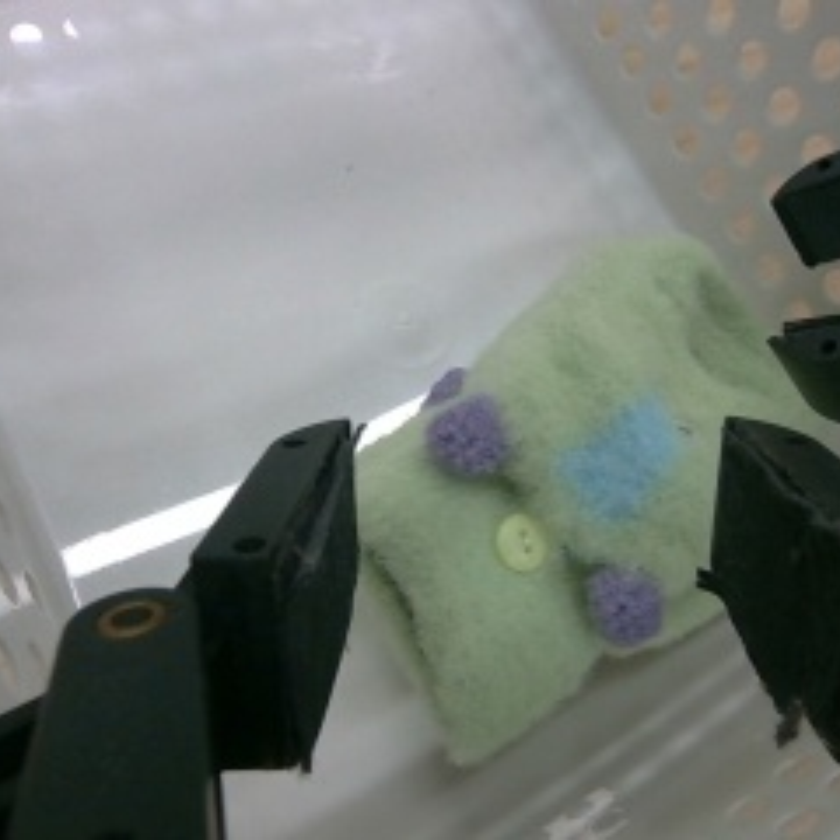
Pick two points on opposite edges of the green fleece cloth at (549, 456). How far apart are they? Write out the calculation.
Physical span ≈ 7.2 cm
Endpoints: (483, 355), (671, 642)
Span in pixels = sqrt((671 - 483)^2 + (642 - 355)^2) = 343 px
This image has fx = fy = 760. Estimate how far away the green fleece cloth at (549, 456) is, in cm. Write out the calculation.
Depth = focal length * physical span / span in pixels = 760 * 7.2 / 343 = 16.0 cm
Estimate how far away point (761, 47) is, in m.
0.19
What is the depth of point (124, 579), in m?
0.16
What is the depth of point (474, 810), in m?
0.17
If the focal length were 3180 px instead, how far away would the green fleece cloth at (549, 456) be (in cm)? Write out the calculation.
Depth = focal length * physical span / span in pixels = 3180 * 7.2 / 343 = 66.8 cm
